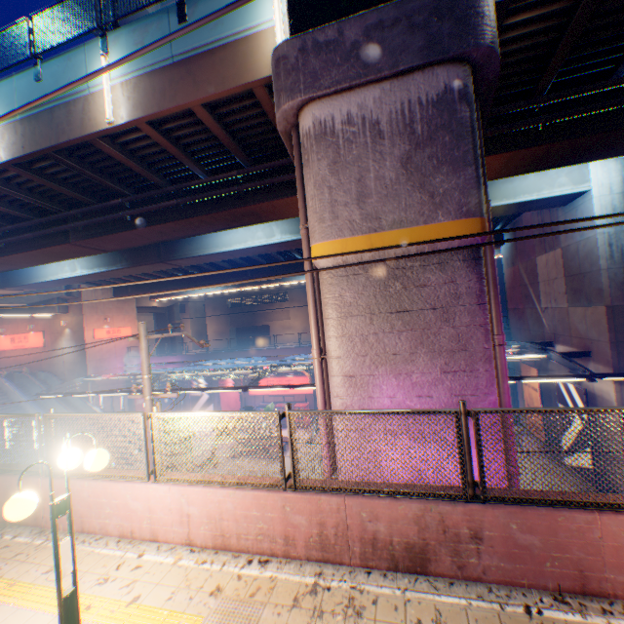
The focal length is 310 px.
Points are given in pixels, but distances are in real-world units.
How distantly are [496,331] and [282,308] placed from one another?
46143 millimetres

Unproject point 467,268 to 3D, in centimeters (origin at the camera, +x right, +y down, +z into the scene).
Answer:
(276, -77, 554)

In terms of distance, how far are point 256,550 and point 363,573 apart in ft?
5.43

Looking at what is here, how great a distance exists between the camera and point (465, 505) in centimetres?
405

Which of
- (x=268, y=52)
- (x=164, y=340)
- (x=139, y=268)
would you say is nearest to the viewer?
(x=268, y=52)

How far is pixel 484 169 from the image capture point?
6195 millimetres

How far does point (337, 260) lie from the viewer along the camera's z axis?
6133 millimetres

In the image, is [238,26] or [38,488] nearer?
[38,488]

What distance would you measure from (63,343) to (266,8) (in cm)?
3520

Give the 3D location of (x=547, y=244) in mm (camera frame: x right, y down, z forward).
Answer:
(12830, -3692, 17000)

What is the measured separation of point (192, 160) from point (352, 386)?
934 centimetres

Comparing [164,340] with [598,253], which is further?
[164,340]

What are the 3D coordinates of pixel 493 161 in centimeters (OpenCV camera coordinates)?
(551, -457, 946)

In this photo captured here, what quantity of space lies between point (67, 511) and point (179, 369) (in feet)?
60.7

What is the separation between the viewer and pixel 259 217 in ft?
41.2

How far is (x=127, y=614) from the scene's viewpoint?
4.05 m

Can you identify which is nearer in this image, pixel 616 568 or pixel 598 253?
pixel 616 568

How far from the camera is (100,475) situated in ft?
18.6

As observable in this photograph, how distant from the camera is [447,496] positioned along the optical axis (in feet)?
13.4

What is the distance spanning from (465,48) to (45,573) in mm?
11074

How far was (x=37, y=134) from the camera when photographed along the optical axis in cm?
929

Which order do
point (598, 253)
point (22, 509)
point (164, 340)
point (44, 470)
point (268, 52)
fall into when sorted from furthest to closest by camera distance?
point (164, 340) → point (598, 253) → point (268, 52) → point (44, 470) → point (22, 509)

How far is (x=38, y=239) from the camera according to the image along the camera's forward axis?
553 inches
